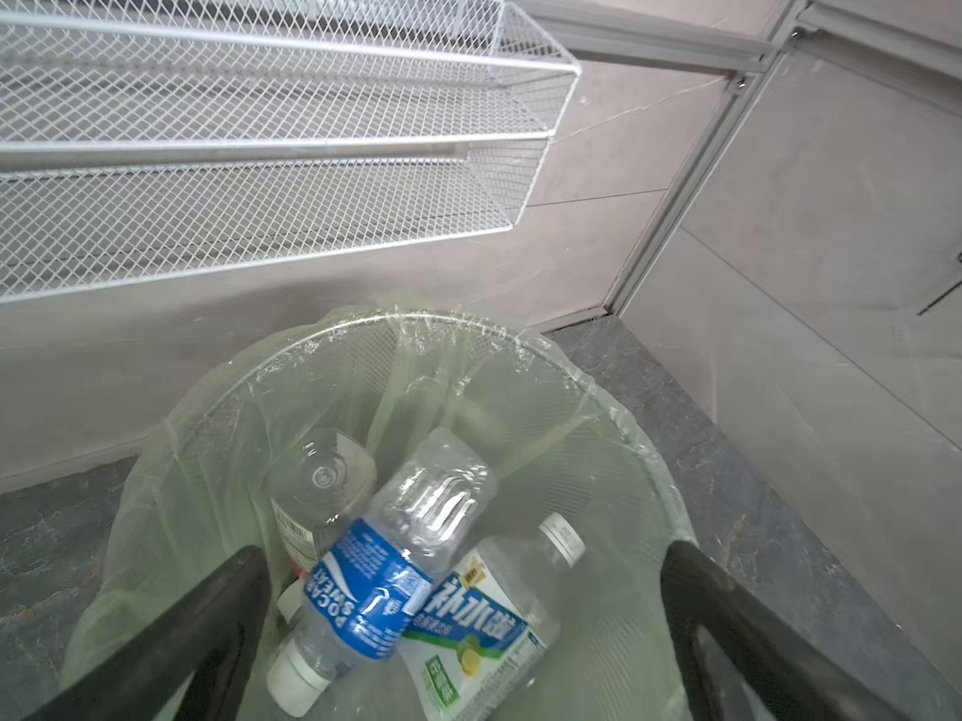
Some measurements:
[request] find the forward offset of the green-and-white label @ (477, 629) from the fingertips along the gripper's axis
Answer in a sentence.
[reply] For the fingertips to be even with the green-and-white label @ (477, 629), the arm must advance 7.5 cm.
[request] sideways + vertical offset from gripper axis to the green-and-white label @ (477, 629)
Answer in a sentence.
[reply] To center the green-and-white label @ (477, 629) on the tool axis, the gripper moves 0.6 cm to the right and 15.0 cm down.
